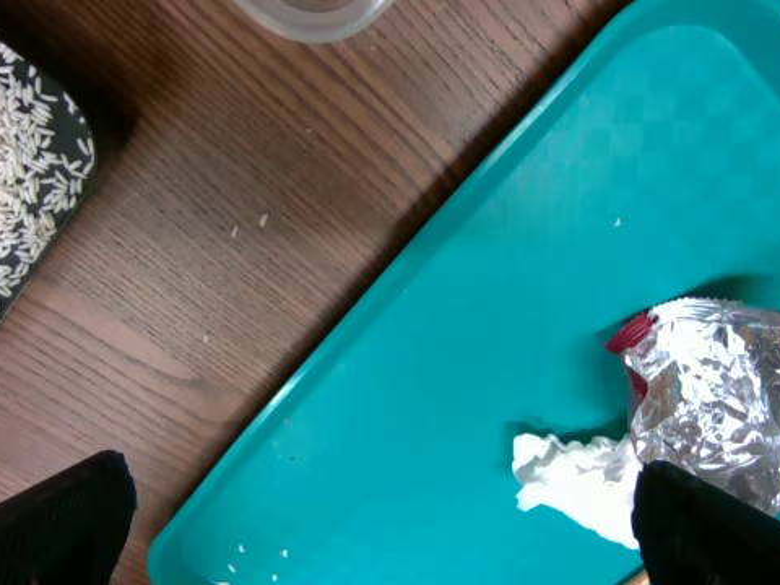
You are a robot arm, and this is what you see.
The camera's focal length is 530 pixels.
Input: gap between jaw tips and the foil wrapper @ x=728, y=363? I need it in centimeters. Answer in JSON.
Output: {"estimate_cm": 20.3}
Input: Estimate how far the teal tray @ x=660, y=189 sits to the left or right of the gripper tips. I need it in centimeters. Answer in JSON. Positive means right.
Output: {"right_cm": 11.9}
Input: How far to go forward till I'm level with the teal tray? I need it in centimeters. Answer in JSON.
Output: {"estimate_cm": 15.3}
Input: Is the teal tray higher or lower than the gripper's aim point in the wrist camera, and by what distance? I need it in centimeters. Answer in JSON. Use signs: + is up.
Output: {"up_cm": 1.3}
